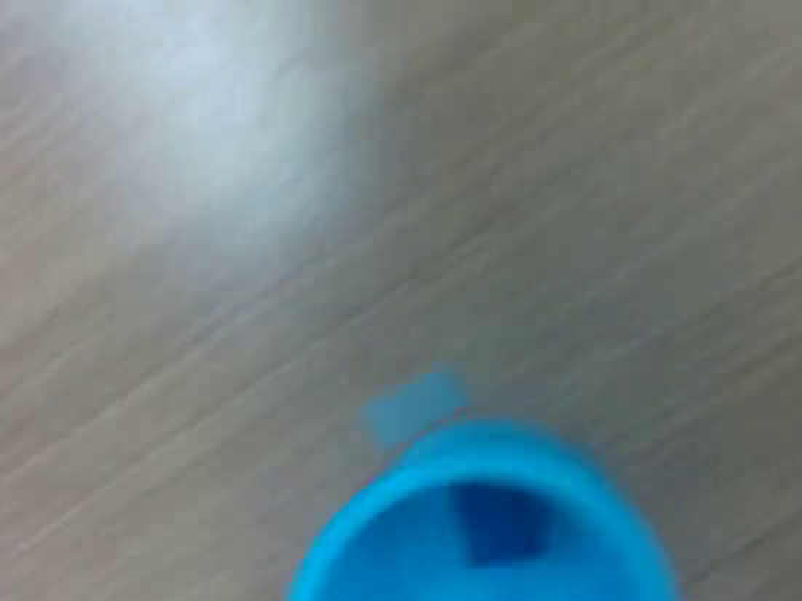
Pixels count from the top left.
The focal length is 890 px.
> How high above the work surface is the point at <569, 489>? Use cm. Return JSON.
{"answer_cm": 7.5}
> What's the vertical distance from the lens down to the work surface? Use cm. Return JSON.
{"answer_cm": 28.6}
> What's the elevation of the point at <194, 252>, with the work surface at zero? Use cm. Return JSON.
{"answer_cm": 0.0}
